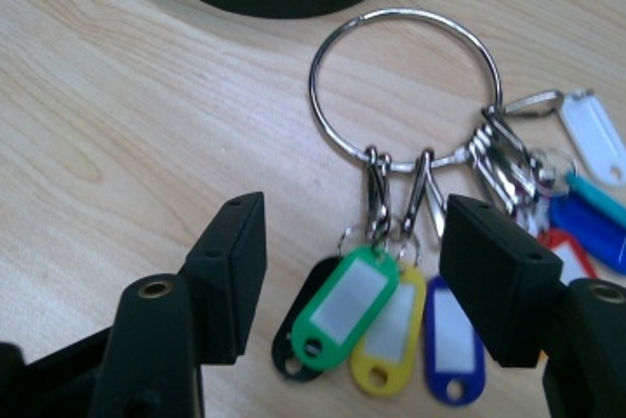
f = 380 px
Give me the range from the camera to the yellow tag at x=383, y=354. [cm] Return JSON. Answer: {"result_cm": 13.3}
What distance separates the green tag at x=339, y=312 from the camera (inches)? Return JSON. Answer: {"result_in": 5.1}
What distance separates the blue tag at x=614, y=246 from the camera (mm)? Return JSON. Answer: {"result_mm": 153}
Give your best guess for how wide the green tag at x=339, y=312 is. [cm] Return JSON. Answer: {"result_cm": 2.0}
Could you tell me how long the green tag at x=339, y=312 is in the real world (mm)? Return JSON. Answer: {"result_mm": 47}
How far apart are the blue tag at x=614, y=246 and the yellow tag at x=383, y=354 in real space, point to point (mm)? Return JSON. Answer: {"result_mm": 106}
